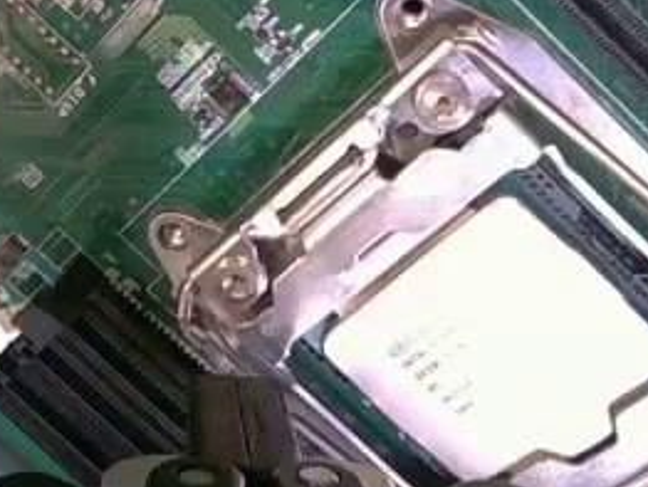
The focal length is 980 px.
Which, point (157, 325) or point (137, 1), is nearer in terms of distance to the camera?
point (137, 1)

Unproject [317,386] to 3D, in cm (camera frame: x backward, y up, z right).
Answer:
(-18.1, -2.6, -0.2)

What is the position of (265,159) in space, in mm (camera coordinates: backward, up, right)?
(-165, 14, -10)

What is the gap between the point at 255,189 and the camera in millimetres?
168

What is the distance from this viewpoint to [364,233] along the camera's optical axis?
16.1 cm

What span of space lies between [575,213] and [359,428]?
56 mm

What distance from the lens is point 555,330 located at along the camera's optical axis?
0.538ft

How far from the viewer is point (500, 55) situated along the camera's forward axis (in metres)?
0.150

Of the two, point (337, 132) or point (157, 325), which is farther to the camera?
point (157, 325)

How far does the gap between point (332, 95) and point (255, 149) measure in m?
0.016

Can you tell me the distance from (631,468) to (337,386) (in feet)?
0.163

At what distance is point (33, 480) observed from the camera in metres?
0.109

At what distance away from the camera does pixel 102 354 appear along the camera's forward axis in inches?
7.17

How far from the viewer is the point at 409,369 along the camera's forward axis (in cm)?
17.0

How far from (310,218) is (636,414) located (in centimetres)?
6.1

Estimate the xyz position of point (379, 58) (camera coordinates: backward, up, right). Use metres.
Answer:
(-0.155, 0.029, 0.009)

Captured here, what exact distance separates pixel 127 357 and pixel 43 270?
2.3cm

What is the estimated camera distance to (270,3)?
15.3 centimetres

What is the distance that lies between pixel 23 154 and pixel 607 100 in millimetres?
98

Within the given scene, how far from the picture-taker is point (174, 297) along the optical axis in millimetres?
175
